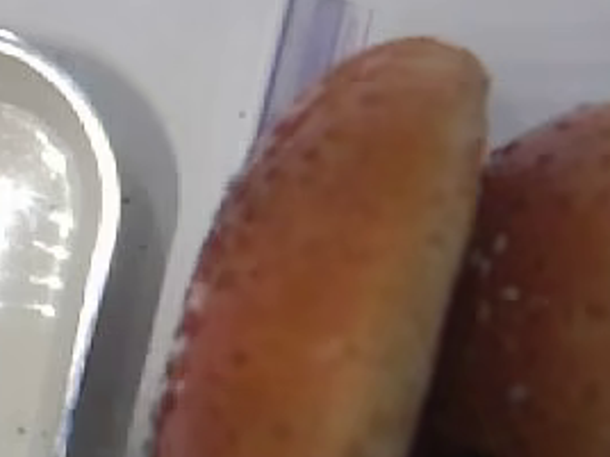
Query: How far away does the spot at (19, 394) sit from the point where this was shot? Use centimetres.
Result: 21.0 centimetres
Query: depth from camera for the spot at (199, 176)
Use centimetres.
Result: 21.1 centimetres
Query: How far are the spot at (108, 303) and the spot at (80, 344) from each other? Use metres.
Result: 0.020 metres
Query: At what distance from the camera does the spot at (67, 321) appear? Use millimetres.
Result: 210 millimetres
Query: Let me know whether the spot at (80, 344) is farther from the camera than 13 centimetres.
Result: Yes
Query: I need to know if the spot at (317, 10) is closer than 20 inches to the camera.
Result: Yes
